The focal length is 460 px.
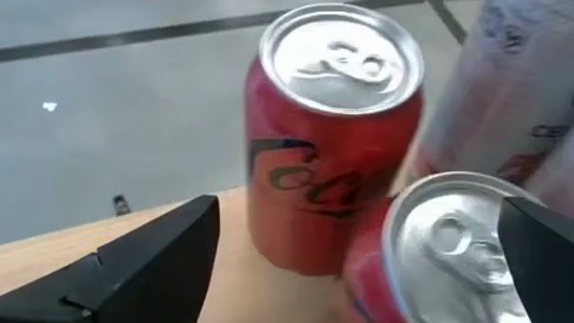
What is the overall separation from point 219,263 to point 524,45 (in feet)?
0.559

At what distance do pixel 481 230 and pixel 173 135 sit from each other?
1.476m

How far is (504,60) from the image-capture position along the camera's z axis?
0.515 ft

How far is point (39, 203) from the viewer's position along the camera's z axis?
1.358 metres

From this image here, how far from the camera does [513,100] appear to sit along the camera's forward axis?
0.536ft

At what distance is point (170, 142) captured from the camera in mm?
1510

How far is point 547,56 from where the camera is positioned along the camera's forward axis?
145 mm

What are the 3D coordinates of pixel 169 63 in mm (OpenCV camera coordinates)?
(-428, -360, 1714)

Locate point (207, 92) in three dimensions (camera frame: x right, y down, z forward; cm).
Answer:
(-27.5, -24.5, 164.3)

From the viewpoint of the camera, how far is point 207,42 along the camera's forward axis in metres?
1.795

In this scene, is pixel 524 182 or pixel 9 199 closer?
pixel 524 182

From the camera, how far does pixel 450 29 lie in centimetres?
195.3

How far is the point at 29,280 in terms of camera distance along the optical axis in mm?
228

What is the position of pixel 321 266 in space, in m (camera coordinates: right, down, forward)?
(0.017, 0.049, 0.220)

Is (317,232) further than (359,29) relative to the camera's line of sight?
Yes

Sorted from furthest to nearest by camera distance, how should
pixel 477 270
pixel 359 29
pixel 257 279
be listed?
pixel 257 279
pixel 359 29
pixel 477 270

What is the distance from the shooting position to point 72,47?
1726 millimetres

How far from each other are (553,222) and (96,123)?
1.599m

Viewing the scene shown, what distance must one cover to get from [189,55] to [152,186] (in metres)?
0.578

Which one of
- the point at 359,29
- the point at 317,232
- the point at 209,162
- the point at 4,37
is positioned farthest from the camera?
the point at 4,37

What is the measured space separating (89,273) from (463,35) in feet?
6.922

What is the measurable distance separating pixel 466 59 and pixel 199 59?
64.58 inches

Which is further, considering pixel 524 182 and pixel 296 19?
pixel 524 182
